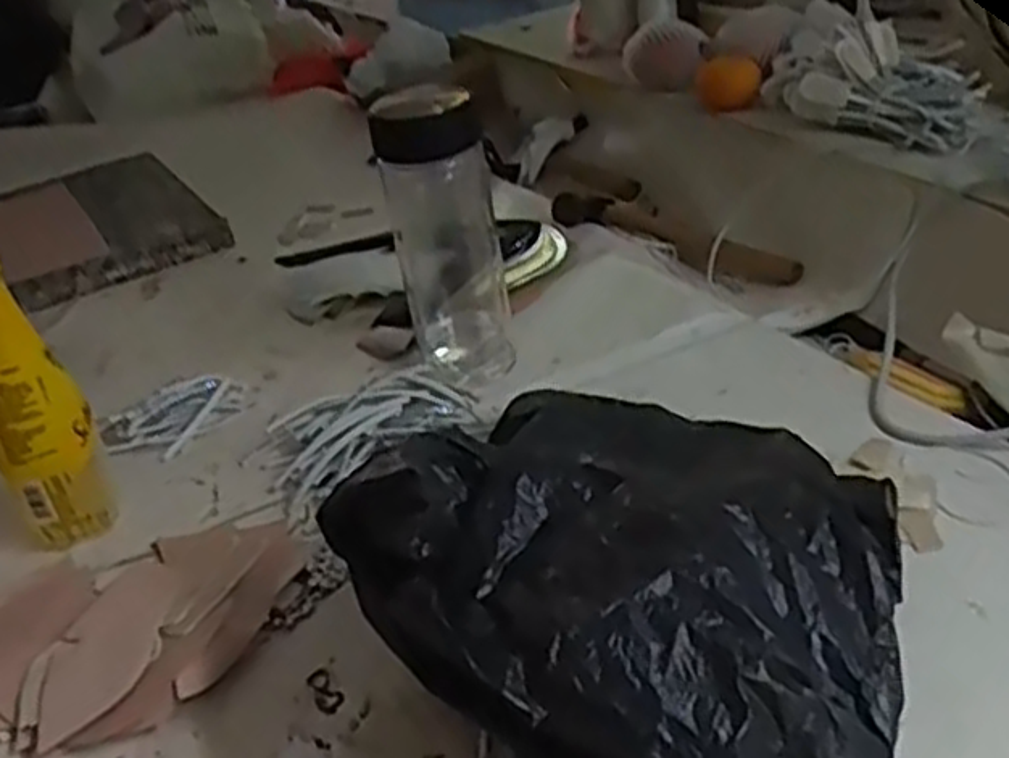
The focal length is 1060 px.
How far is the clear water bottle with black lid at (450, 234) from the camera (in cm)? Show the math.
Edges: (415, 85), (481, 382)
Real size ≈ 23.1 cm
Size in the image = sqrt((481 - 415)^2 + (382 - 85)^2) = 304 px
Distance = focal length * real size / size in the image = 1060 * 23.1 / 304 = 80.5 cm
